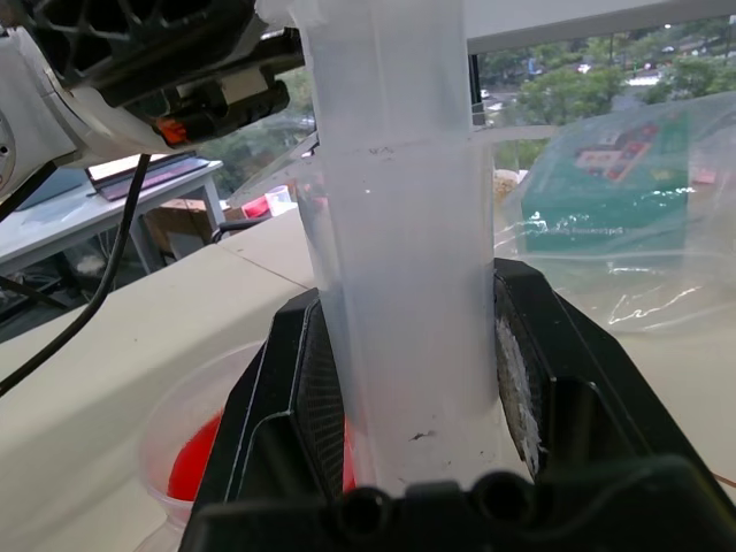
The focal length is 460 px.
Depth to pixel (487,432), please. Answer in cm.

8.8 cm

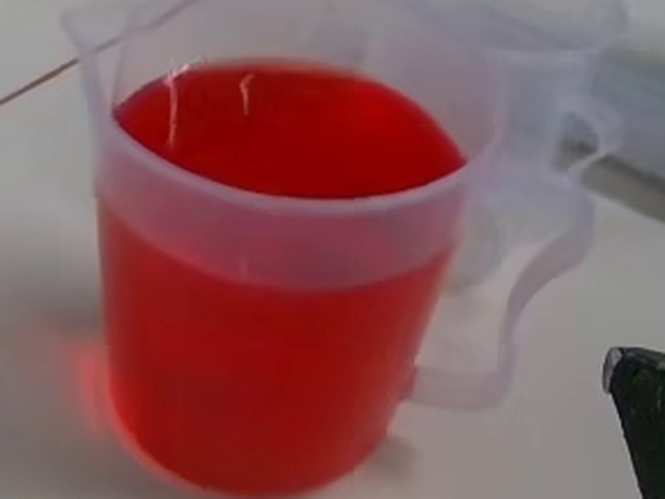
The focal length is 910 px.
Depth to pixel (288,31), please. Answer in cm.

23.0 cm

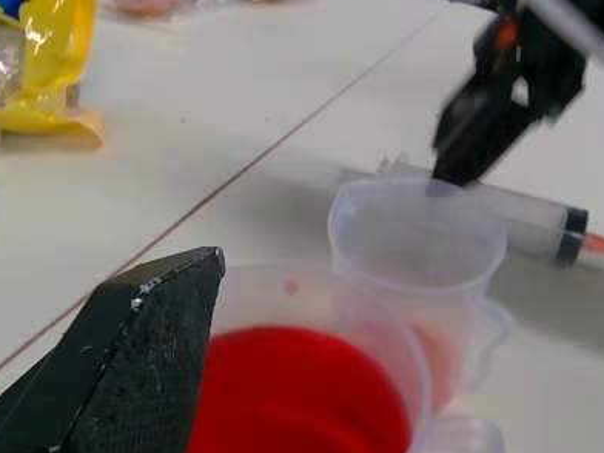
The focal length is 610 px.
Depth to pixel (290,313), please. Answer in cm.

20.8 cm

